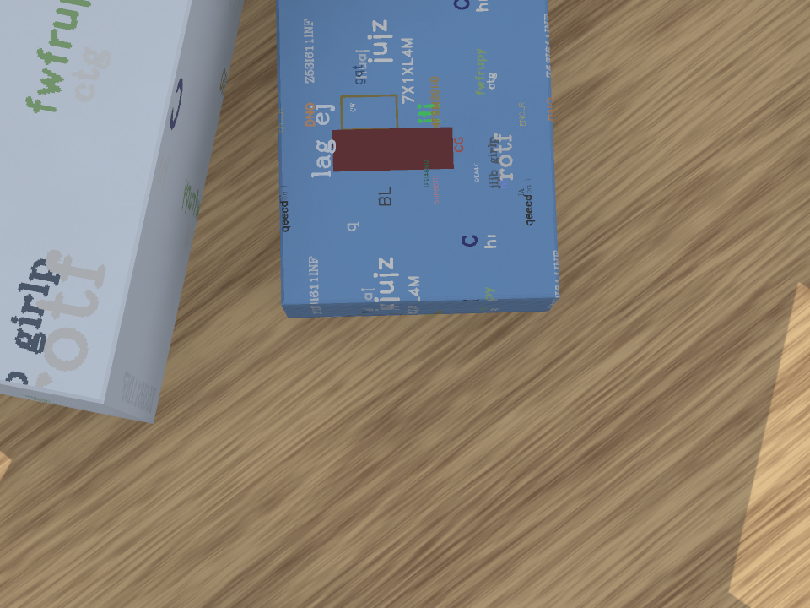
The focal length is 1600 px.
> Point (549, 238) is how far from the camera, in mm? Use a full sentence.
From the lens, point (549, 238) is about 377 millimetres away.
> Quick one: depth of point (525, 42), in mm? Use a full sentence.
Relative to the camera, point (525, 42) sits at a depth of 384 millimetres.
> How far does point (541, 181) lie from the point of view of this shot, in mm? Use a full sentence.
Relative to the camera, point (541, 181) sits at a depth of 379 millimetres.
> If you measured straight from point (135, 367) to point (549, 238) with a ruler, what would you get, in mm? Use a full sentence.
The estimated distance from point (549, 238) to point (135, 367) is 101 millimetres.
